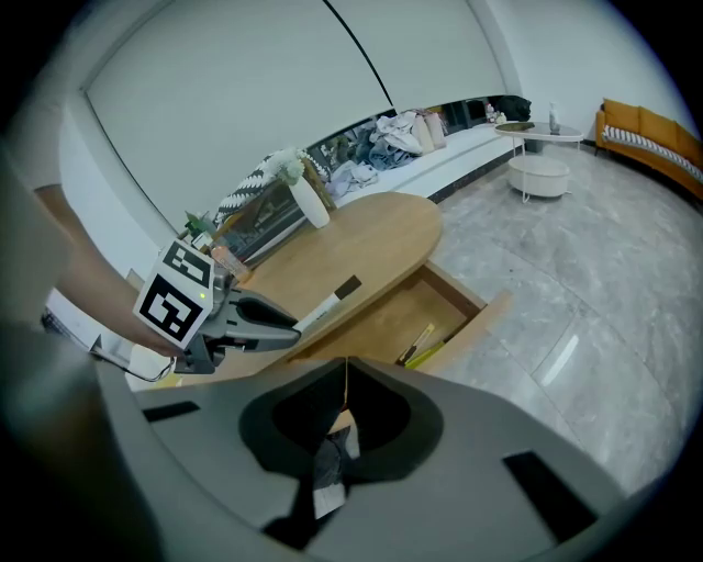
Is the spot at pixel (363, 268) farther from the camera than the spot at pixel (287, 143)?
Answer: No
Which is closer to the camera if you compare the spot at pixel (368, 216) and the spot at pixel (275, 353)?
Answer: The spot at pixel (275, 353)
